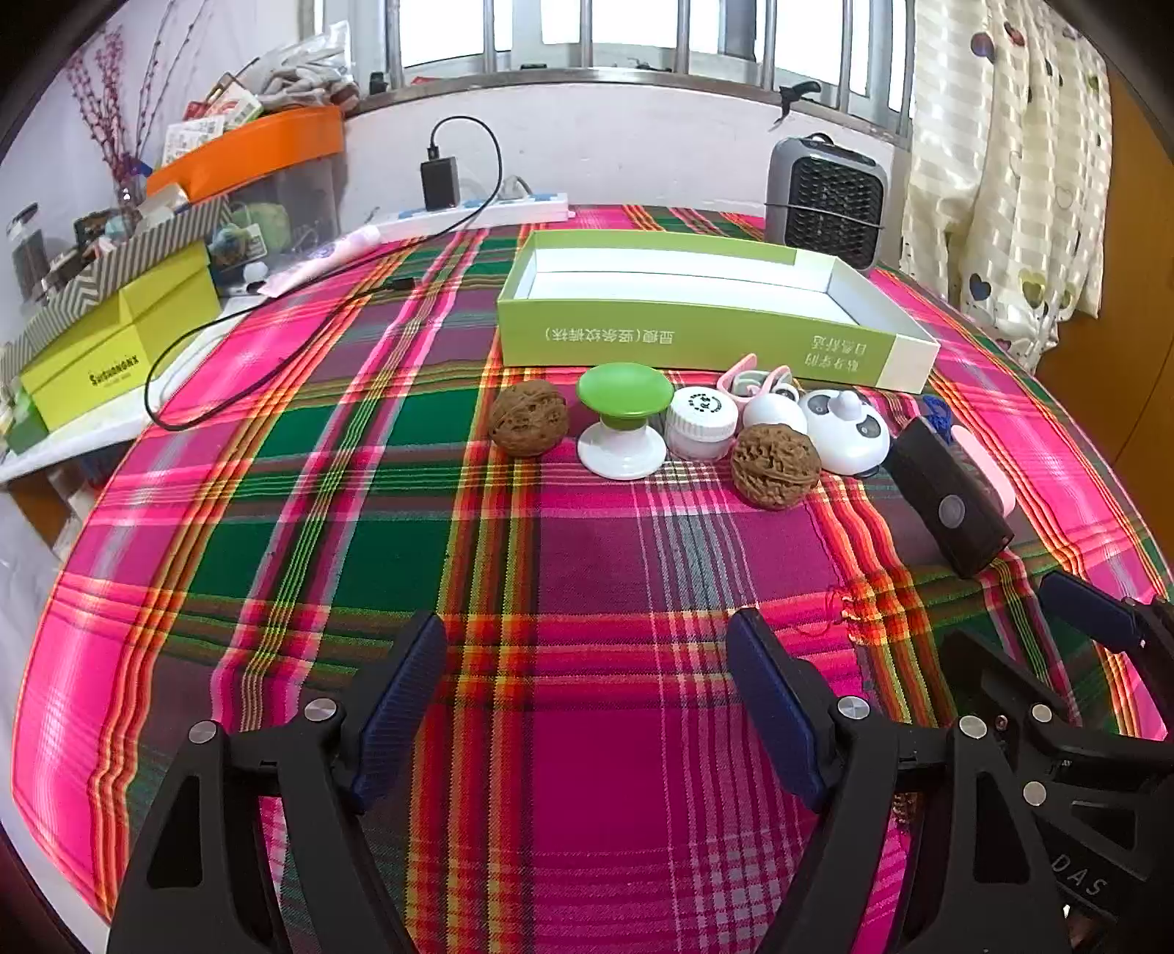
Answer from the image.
> Starting a slow upward pan at the bottom of the picture, which would a viewer see before the other: the grey fan heater located at (826, 199) or the green-topped white knob located at (624, 419)?
the green-topped white knob
> Would sliding the panda-shaped gadget located at (844, 434) leftward in the image start closing the horizontal gap to the power strip located at (478, 213)?
yes
> If someone said the green-topped white knob located at (624, 419) is nearer the camera than the power strip located at (478, 213), would they be wrong or right?
right
> Suppose a straight sweep across the picture passes the power strip located at (478, 213) and then the grey fan heater located at (826, 199). Does it end on the right or left side?
right
> If a robot cleared objects in order of distance from the camera, farthest first, would the green-topped white knob located at (624, 419) be cleared before the power strip located at (478, 213)?
no
